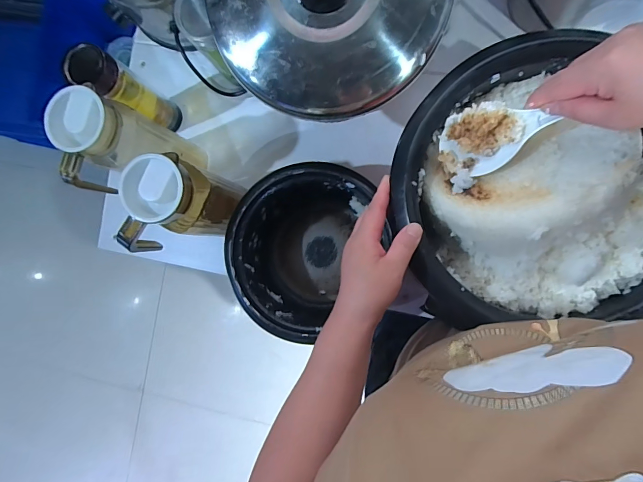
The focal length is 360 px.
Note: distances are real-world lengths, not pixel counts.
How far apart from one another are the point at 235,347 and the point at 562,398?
4.980ft

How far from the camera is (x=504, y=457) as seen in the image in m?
0.185

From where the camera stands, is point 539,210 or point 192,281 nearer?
point 539,210

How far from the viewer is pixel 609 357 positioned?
19.9cm

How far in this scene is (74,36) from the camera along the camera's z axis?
1.131m

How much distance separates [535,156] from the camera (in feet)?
1.142

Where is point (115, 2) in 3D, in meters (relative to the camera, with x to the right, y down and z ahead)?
(-0.313, -0.364, 0.548)

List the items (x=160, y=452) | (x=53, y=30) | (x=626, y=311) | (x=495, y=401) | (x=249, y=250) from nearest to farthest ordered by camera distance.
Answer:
1. (x=495, y=401)
2. (x=626, y=311)
3. (x=249, y=250)
4. (x=53, y=30)
5. (x=160, y=452)

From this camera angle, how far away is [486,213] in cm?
34.1

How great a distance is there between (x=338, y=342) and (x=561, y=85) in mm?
287

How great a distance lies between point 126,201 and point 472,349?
37.8 cm

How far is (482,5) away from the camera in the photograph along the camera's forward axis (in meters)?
0.558

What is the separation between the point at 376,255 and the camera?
0.335 metres

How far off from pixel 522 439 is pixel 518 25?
0.596 metres

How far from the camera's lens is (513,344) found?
0.945ft

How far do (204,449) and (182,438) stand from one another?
0.104 metres

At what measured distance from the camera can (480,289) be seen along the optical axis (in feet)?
1.286

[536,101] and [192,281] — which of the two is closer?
[536,101]

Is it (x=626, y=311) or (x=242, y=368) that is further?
(x=242, y=368)

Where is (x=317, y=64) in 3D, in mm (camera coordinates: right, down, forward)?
(-4, -183, 374)

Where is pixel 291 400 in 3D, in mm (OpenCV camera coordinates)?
(-28, 152, 344)

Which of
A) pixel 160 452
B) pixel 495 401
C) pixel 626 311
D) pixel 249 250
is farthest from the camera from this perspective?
pixel 160 452

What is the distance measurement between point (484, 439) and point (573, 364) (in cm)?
6.9
